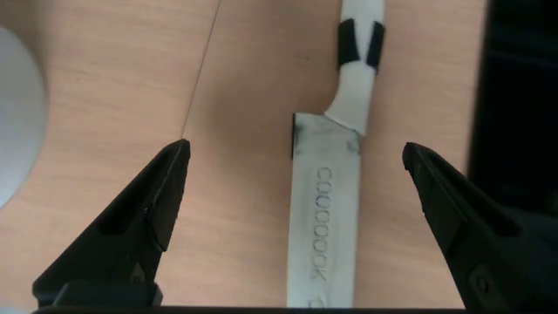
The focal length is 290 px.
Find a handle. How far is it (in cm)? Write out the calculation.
Position in the image: (361, 26)
Edge pixels: (338, 62), (378, 68)
Span in pixels = √((378 - 338)² + (68 - 62)²) = 40 px
Real span ≈ 2.7 cm
Depth = focal length × real span / span in pixels = 290 × 2.7 / 40 = 19.6 cm
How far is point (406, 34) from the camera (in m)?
0.216
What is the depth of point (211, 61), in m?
0.211
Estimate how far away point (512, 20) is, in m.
0.215
